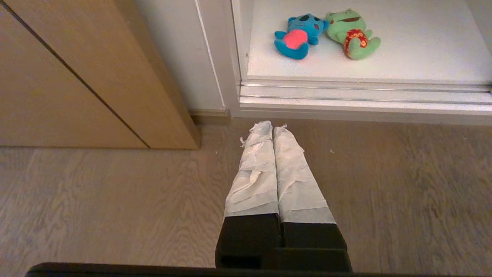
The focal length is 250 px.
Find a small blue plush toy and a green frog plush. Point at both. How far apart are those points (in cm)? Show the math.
Small blue plush toy: at (306, 26), depth: about 79.5 cm
Green frog plush: at (347, 32), depth: about 79.6 cm
Gap across the image: about 13.4 cm
Depth gap = 79.6 - 79.5 = 0.1 cm
Distance = sqrt(gap across the image^2 + depth gap^2) = sqrt(13.4^2 + 0.1^2) = 13.4 cm
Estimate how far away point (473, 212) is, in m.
0.686
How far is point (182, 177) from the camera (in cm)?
78.7
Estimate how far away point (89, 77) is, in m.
0.480
